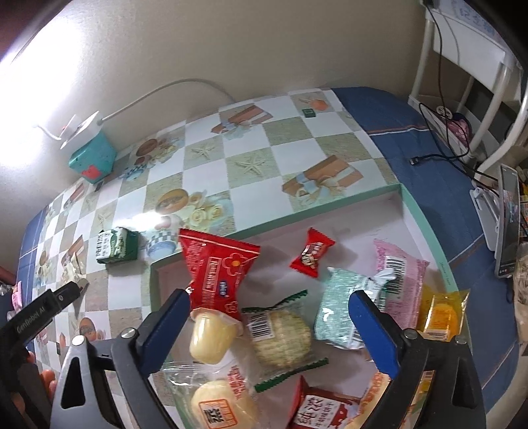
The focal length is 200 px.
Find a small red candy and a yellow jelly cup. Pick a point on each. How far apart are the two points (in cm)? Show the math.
Small red candy: pixel (312, 255), depth ≈ 18.2 cm
Yellow jelly cup: pixel (209, 340), depth ≈ 13.5 cm
Offset in the image plane ≈ 10.5 cm
Depth offset = 18.2 - 13.5 = 4.7 cm
Straight-line distance = √(offset in the image plane² + depth offset²) = √(10.5² + 4.7²) = 11.5 cm
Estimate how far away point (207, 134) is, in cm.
30.2
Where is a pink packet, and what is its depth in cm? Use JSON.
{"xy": [400, 280], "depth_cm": 14.0}
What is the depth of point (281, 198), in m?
0.23
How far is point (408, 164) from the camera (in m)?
0.23
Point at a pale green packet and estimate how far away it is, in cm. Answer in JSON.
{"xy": [343, 312], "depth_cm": 13.8}
